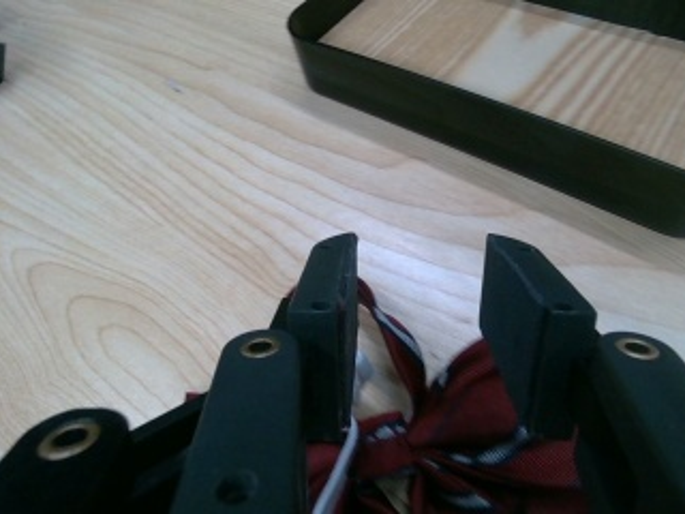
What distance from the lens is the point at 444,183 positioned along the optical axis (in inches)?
7.29

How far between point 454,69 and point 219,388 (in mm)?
188

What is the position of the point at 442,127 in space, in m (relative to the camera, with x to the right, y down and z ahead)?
(0.041, -0.053, 0.188)

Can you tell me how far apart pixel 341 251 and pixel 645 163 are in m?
0.106

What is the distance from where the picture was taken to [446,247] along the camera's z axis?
0.169 m

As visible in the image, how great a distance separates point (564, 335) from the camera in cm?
7.2

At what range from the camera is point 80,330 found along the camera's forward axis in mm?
181

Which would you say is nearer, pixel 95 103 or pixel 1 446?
pixel 1 446

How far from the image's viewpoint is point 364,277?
0.554ft

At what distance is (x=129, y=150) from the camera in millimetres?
232

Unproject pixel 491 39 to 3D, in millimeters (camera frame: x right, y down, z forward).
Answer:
(70, -102, 213)

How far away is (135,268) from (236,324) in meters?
0.053

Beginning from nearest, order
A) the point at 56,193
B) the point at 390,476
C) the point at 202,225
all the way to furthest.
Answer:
the point at 390,476, the point at 202,225, the point at 56,193

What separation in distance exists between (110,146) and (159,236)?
0.070 meters

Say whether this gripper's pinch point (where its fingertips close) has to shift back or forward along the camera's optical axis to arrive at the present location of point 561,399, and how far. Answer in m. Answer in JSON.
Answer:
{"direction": "back", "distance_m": 0.036}

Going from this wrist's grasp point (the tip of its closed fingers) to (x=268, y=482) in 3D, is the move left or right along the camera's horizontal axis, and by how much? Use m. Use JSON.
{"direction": "left", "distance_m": 0.026}

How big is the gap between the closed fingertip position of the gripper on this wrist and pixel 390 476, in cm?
5.2

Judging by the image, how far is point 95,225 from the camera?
0.208m

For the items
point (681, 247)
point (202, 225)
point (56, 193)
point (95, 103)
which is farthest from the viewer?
point (95, 103)

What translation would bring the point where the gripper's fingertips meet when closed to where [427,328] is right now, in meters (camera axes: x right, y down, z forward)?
(0.010, 0.015, 0.043)

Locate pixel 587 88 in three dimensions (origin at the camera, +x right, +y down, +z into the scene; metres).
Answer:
(0.102, -0.070, 0.185)

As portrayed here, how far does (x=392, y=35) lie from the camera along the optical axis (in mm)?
228

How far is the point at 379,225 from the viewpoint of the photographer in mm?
180

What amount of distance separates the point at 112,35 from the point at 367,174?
206mm

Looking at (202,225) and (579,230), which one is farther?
(202,225)

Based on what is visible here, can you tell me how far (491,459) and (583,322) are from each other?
63 mm

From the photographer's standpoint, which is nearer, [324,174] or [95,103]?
[324,174]
